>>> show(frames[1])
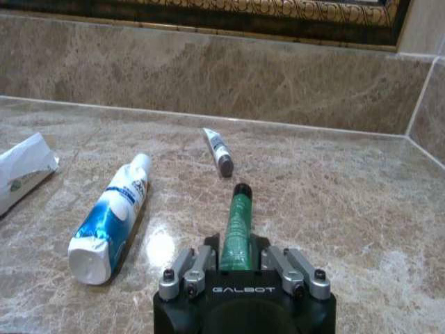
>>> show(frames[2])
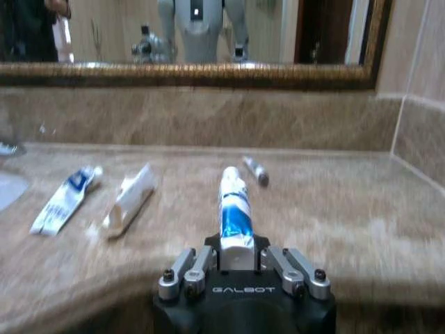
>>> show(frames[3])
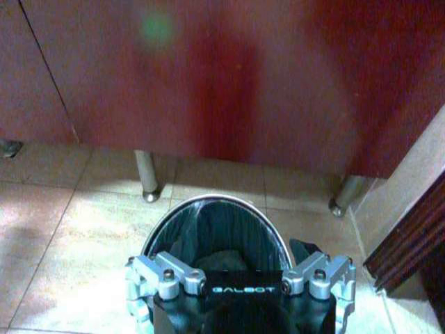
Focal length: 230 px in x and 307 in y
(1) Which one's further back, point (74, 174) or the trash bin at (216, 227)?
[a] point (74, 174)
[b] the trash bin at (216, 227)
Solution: [a]
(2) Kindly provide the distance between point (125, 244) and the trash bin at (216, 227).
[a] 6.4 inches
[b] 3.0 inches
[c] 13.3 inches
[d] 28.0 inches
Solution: [c]
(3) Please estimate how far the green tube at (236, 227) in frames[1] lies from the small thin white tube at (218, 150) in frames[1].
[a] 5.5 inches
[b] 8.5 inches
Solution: [a]
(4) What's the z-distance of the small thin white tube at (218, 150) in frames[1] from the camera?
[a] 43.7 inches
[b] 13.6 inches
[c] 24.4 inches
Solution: [b]
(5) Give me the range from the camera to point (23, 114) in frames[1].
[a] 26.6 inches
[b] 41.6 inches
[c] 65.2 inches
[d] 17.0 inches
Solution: [d]
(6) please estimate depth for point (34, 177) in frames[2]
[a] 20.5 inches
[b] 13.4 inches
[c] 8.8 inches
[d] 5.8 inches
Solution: [a]
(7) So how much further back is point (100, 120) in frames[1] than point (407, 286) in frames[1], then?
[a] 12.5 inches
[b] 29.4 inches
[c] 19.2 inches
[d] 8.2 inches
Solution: [d]
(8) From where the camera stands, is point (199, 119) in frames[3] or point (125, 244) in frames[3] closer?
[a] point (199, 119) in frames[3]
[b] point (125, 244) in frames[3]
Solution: [a]
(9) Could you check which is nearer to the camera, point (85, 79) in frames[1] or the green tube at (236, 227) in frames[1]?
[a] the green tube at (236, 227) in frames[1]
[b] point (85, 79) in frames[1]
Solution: [a]
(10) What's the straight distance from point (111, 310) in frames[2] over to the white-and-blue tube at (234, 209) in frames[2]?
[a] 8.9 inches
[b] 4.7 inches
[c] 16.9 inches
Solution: [a]
